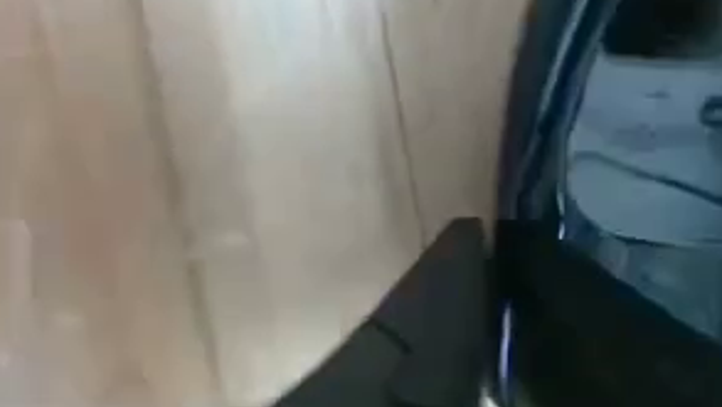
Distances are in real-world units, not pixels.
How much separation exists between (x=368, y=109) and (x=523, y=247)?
0.03 m

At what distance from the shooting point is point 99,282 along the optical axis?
3.97 inches

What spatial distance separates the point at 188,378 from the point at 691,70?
7.9 cm

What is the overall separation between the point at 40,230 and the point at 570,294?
6.1 centimetres

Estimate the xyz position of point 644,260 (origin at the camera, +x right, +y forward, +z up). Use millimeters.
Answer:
(41, 115, -8)

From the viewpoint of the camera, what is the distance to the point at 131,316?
0.337ft

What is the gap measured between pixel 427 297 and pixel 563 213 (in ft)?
0.12

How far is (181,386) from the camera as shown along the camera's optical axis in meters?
0.11

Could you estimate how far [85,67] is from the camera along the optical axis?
0.311ft

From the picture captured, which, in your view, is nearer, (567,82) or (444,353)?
(444,353)

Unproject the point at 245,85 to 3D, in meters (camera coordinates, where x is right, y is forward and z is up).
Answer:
(-0.014, 0.100, 0.015)

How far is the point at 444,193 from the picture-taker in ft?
0.36

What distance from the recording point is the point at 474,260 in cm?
9.2

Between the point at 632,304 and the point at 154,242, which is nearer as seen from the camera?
the point at 632,304

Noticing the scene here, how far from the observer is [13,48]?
9.3cm

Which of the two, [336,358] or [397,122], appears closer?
[336,358]

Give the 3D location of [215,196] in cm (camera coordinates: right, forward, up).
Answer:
(-1.8, 10.2, 0.1)

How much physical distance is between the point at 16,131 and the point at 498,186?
0.06 m

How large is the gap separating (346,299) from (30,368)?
0.04 metres

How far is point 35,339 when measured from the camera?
3.96 inches

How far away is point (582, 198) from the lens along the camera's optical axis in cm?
11.1
